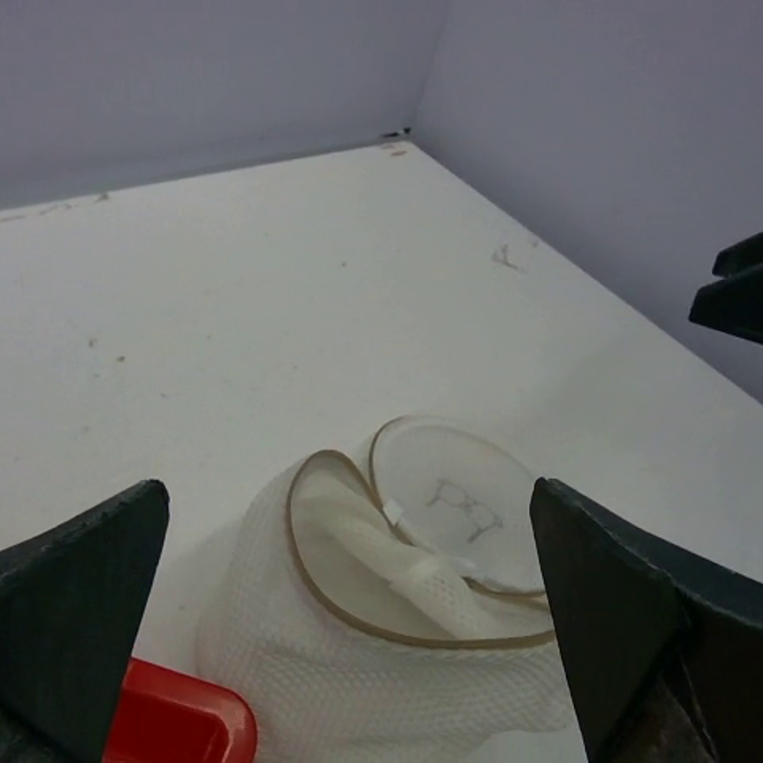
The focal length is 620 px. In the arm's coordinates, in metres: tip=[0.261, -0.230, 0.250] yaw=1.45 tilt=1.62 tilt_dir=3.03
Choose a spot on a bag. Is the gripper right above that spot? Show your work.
Bag: pixel (361, 642)
Spot straight below the gripper: (275, 708)
Offset right in the picture ~ 0.023 m
Offset up in the picture ~ 0.005 m
Picture right, in the arm's axes = (cos(yaw), sin(yaw)) = (cos(1.45), sin(1.45)) = (0.121, 0.993)
Picture up, in the arm's axes = (-sin(yaw), cos(yaw)) = (-0.993, 0.121)
Move = offset right * picture right + offset up * picture up = 0.023 * (0.121, 0.993) + 0.005 * (-0.993, 0.121) = (-0.002, 0.023) m
Target = tip + move = (0.261, -0.230) + (-0.002, 0.023) = (0.259, -0.207) m
Distance to move = sqrt((-0.002)**2 + 0.023**2) = 0.023 m
Lined up (within 0.02 m)? 0.023 >= 0.02, so no
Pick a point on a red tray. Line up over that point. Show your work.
Red tray: pixel (175, 719)
Spot straight below the gripper: (275, 708)
Offset right in the picture ~ -0.040 m
Offset up in the picture ~ -0.003 m
Picture right, in the arm's axes = (cos(yaw), sin(yaw)) = (cos(1.45), sin(1.45)) = (0.121, 0.993)
Picture up, in the arm's axes = (-sin(yaw), cos(yaw)) = (-0.993, 0.121)
Move = offset right * picture right + offset up * picture up = -0.040 * (0.121, 0.993) + (-0.003) * (-0.993, 0.121) = (-0.002, -0.040) m
Target = tip + move = (0.261, -0.230) + (-0.002, -0.040) = (0.259, -0.270) m
Distance to move = sqrt((-0.002)**2 + (-0.040)**2) = 0.040 m
Already lined up (within 0.02 m)? 0.040 >= 0.02, so no
